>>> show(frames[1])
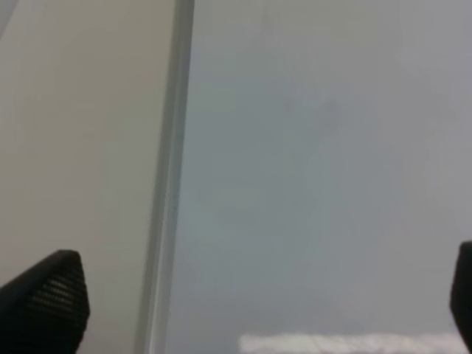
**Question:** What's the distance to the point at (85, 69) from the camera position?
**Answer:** 51.8 cm from the camera.

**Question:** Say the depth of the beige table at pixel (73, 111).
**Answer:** I'd estimate 47.5 cm.

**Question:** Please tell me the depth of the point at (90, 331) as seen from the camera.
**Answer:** Approximately 32.5 cm.

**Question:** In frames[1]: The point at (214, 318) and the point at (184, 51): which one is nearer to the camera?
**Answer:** Going with the point at (214, 318).

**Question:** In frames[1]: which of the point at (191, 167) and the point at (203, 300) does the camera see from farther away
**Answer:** The point at (191, 167), it's more distant.

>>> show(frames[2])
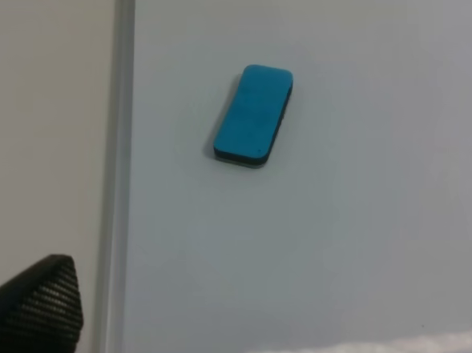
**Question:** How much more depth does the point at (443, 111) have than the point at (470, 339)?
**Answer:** Depth difference is 11.8 cm.

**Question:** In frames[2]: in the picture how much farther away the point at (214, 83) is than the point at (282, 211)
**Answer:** Depth difference is 7.7 cm.

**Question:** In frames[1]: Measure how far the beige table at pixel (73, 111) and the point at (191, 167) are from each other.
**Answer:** It comes to 15.4 cm.

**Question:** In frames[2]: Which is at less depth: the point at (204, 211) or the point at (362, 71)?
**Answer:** Closer: the point at (204, 211)

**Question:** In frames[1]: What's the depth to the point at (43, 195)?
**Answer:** Its depth is about 40.8 cm.

